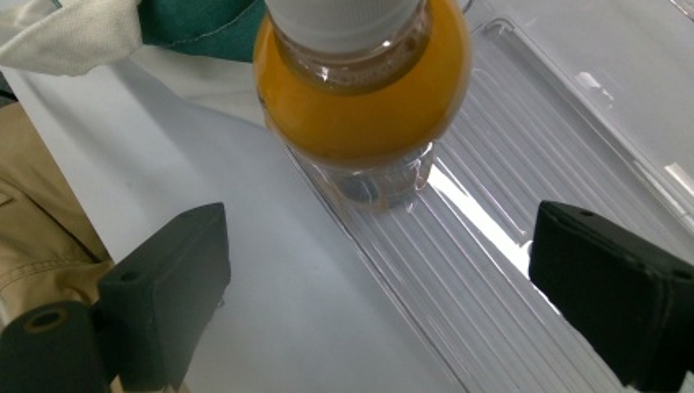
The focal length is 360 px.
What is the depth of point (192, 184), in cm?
23.7
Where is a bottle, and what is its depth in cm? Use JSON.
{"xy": [362, 61], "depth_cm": 7.2}
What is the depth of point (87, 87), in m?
0.259
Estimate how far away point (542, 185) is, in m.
0.206
